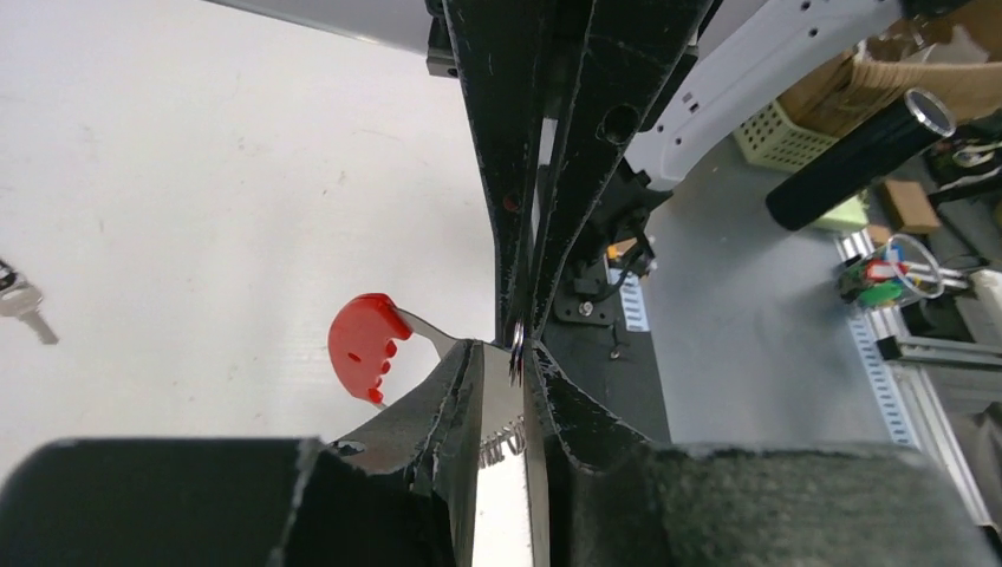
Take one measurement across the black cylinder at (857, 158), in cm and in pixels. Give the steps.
Real size ≈ 6.6 cm
Endpoints: (844, 137), (872, 181)
Apparent size = √((872 − 844)² + (181 − 137)²) = 52 px
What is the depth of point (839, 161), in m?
0.653
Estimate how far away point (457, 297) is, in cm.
48.8
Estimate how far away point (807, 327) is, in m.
0.659
